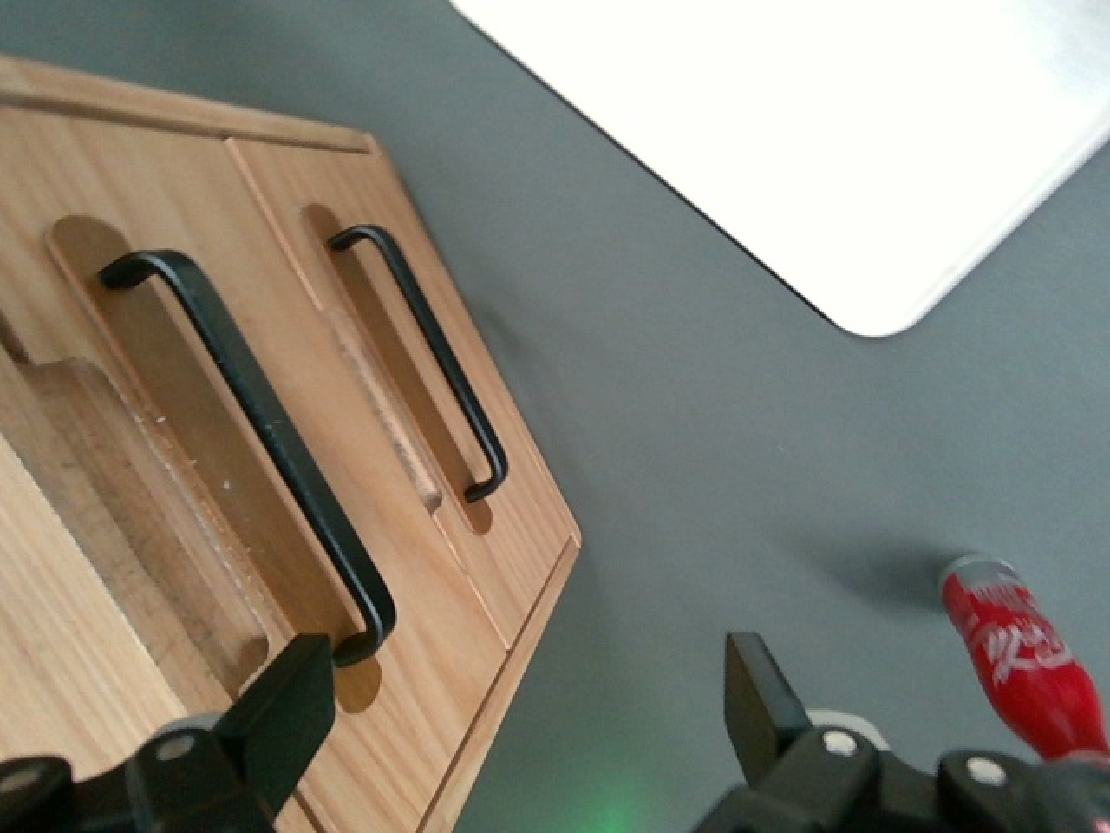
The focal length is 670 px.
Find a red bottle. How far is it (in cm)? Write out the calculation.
Position in the image: (1038, 689)
Edge pixels: (985, 689), (1059, 637)
Size in the image = sqrt((1059 - 985)**2 + (689 - 637)**2) = 90 px
True size ~ 5.2 cm
Distance = focal length * true size / size in the image = 670 * 5.2 / 90 = 38.7 cm
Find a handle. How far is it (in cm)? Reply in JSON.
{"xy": [125, 273], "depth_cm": 22.7}
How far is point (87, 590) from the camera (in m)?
0.197
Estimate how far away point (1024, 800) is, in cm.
8.3
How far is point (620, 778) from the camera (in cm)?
60.9
